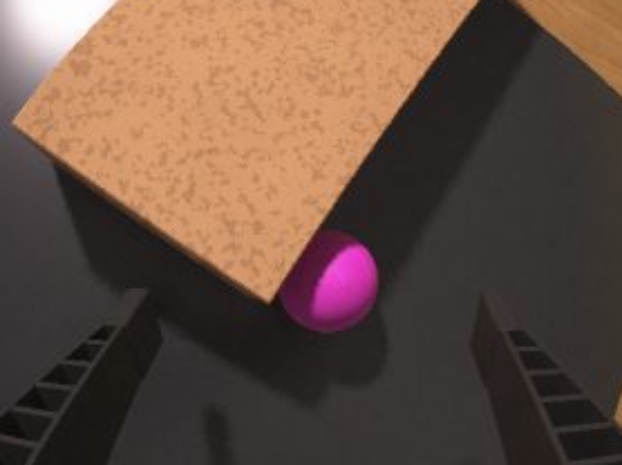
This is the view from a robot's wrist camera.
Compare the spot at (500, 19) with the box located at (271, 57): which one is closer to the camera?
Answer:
the box located at (271, 57)
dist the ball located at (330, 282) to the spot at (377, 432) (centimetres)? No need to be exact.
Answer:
about 9 cm
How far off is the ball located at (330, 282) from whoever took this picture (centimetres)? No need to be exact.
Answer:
about 15 cm
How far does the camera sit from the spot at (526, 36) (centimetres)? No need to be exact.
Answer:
about 25 cm
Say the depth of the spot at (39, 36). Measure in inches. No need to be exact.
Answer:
about 7 in
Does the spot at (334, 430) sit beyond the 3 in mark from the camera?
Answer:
yes
